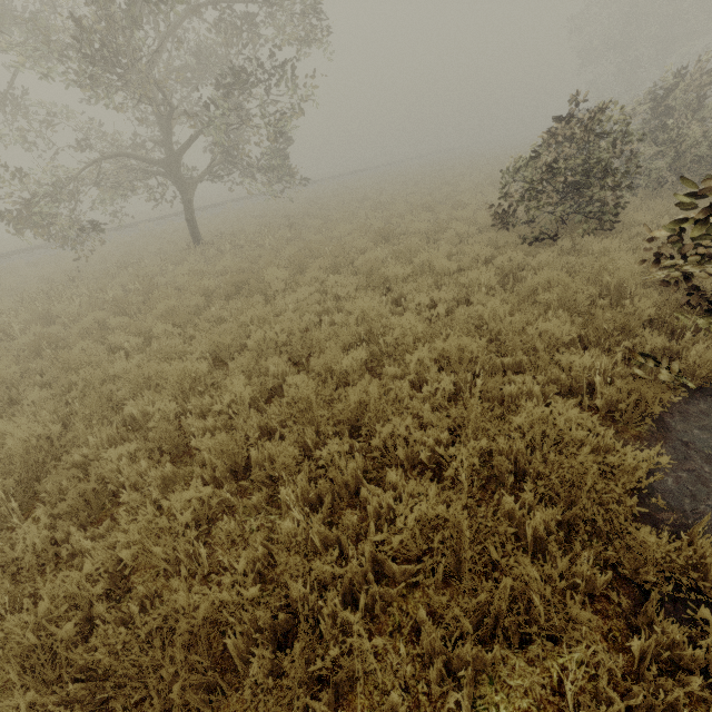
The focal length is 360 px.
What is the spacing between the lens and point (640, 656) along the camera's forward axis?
7.18 feet

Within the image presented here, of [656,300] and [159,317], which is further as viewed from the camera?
[159,317]

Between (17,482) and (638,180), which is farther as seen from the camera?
(638,180)

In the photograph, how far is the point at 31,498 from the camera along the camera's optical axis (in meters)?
4.27

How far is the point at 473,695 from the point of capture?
2178 millimetres

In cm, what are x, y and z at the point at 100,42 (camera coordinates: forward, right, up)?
(856, -614, 753)

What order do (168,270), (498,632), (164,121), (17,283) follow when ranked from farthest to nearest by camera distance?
1. (17,283)
2. (164,121)
3. (168,270)
4. (498,632)

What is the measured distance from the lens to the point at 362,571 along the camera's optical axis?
2.64 metres

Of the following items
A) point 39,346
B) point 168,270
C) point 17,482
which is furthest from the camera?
point 168,270

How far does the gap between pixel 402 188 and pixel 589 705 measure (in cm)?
2357

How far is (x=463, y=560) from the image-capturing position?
265 centimetres

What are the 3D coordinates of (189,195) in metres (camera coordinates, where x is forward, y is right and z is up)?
(14.52, -6.78, 6.55)

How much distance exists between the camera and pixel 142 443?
4621mm

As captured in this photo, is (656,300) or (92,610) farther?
(656,300)

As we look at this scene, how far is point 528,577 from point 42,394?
7.36m

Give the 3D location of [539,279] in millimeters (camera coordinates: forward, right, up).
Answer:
(6113, 3143, 1309)

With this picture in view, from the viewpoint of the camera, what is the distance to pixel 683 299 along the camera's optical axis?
15.3ft

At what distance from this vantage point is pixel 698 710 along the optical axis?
198cm

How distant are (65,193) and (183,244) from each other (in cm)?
428

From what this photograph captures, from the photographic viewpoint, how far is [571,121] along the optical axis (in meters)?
7.54

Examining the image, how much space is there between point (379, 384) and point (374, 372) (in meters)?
0.58

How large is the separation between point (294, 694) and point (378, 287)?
6.89 meters

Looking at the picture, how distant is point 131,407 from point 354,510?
345cm
